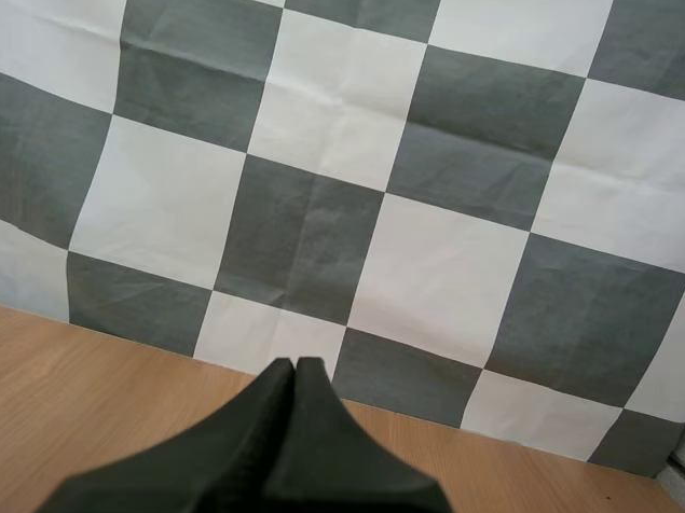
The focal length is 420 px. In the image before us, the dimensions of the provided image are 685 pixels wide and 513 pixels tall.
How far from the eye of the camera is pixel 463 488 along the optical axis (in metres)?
0.39

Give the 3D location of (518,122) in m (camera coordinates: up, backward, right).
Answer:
(0.135, -0.419, 0.177)

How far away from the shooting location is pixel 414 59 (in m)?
0.43

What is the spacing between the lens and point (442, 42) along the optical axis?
0.42 meters

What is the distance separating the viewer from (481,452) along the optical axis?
0.44 metres

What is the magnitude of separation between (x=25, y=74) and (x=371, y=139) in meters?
0.37

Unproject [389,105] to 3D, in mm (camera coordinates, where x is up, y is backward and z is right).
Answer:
(158, -437, 49)

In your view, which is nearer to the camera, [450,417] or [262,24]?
[262,24]

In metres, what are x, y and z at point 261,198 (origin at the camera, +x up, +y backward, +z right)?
(0.063, -0.458, -0.088)

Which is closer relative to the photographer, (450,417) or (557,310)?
(557,310)

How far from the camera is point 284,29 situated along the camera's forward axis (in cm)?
43.7

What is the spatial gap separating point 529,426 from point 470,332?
0.430 ft

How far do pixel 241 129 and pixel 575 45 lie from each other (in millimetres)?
344

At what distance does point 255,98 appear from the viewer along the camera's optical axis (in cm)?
44.6

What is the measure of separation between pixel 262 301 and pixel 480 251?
24.3cm

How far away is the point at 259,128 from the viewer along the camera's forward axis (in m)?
0.45

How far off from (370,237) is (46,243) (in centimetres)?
35.8

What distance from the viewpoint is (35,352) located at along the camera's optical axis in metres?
0.40

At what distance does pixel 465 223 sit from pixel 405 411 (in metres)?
0.22

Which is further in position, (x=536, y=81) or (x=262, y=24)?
(x=262, y=24)

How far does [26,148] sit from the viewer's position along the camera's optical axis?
451 mm
